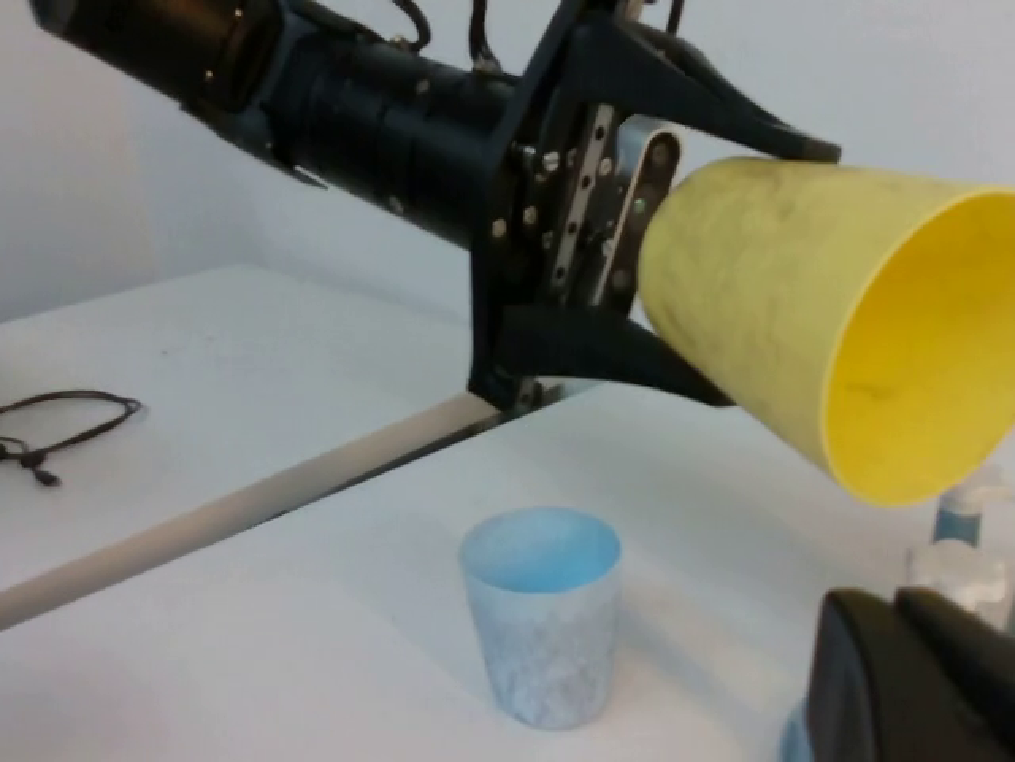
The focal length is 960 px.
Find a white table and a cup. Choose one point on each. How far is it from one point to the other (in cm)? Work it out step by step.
White table: at (319, 621), depth: about 55.0 cm
Cup: at (793, 304), depth: about 20.3 cm
Offset in the image plane: about 22.1 cm
Depth offset = 55.0 - 20.3 = 34.7 cm
Total distance = sqrt(offset in the image plane^2 + depth offset^2) = sqrt(22.1^2 + 34.7^2) = 41.1 cm
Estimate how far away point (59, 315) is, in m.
1.108
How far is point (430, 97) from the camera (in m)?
0.305
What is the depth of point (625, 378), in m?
0.277
